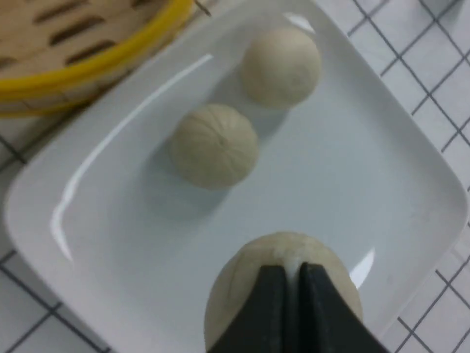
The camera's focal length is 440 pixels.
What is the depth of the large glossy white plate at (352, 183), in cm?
29.6
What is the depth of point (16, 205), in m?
0.234
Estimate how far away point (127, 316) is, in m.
0.261
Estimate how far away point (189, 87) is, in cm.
27.8
